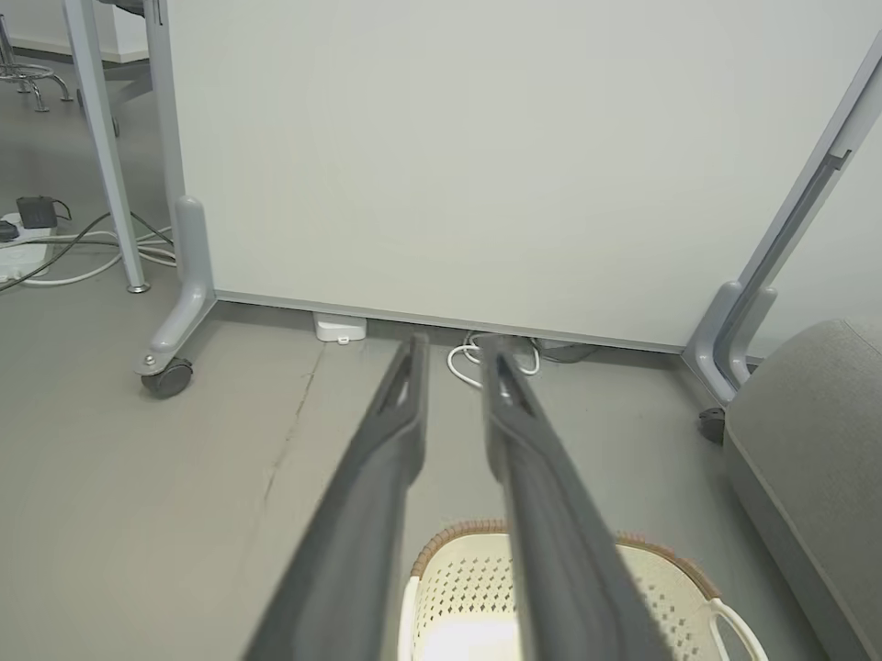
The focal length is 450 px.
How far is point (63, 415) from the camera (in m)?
0.603
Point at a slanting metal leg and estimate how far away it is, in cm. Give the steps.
Position in the image: (197, 299)
Edges: (167, 364), (204, 217)
Size in pixels = sqrt((204 - 167)^2 + (364 - 217)^2) = 152 px
True size: about 23.7 cm
Distance = focal length * true size / size in pixels = 450 * 23.7 / 152 = 70.2 cm
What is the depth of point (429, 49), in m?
0.593
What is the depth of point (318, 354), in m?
0.805
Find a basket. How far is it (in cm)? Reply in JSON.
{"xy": [457, 621], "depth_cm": 47.1}
